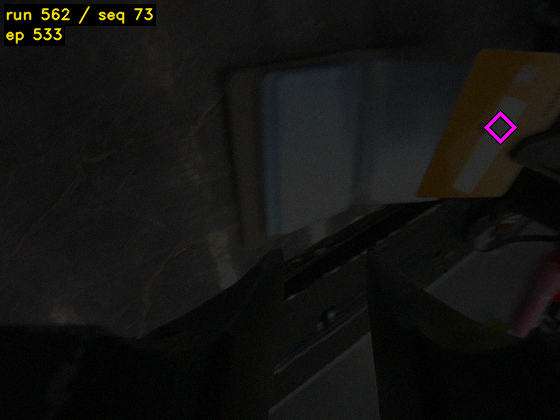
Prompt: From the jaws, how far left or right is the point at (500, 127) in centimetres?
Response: Right by 8.3 centimetres.

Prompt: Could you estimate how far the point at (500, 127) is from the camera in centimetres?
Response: 17.9 centimetres.

